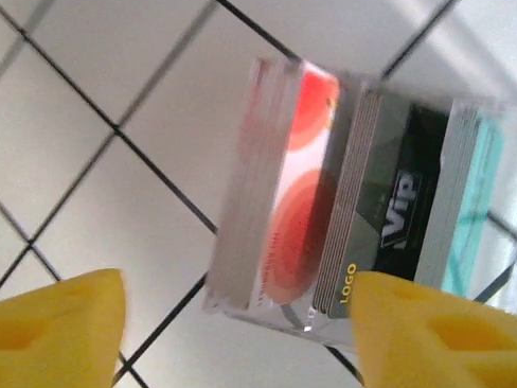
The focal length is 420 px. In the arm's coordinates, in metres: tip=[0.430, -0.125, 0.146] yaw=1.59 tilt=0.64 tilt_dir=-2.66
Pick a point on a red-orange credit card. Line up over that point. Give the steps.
Red-orange credit card: pixel (302, 169)
Where the gripper would land: (288, 251)
Error right in the picture ≈ 0.006 m
Error up in the picture ≈ 0.029 m
Picture right, in the arm's axes = (cos(yaw), sin(yaw)) = (cos(1.59), sin(1.59)) = (-0.019, 1.000)
Picture up, in the arm's axes = (-sin(yaw), cos(yaw)) = (-1.000, -0.019)
Move = error right · picture right + error up · picture up = 0.006 · (-0.019, 1.000) + 0.029 · (-1.000, -0.019) = (-0.029, 0.005) m
New position = tip + move = (0.430, -0.125) + (-0.029, 0.005) = (0.401, -0.120) m
Length of the move = √((-0.029)² + 0.005²) = 0.029 m
Lined up before the move (within 0.02 m)? 0.029 ≥ 0.02, so no
